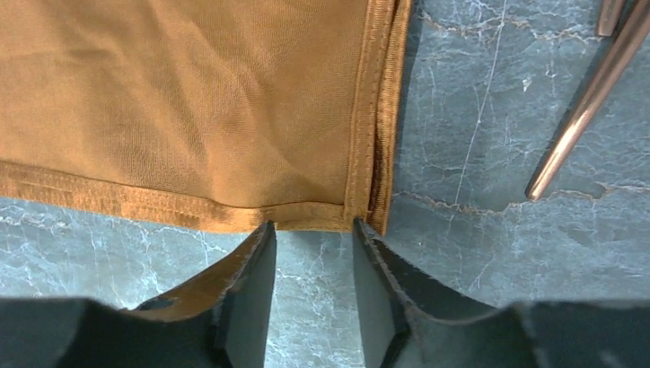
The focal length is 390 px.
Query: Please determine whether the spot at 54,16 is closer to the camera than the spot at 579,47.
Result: no
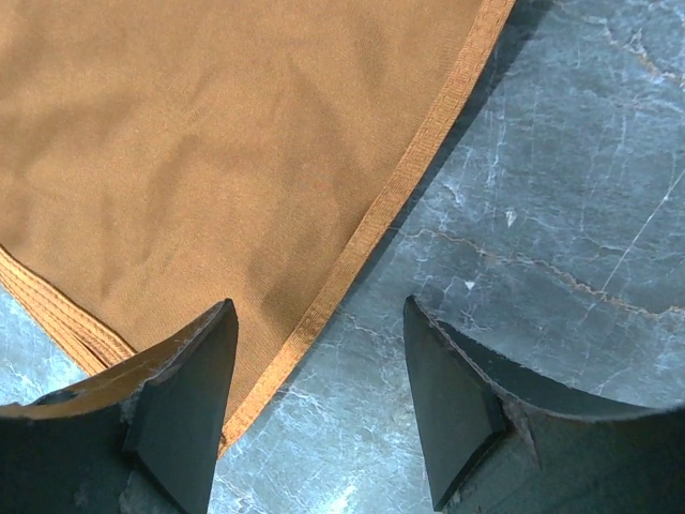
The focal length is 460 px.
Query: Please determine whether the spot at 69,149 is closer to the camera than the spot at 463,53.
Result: no
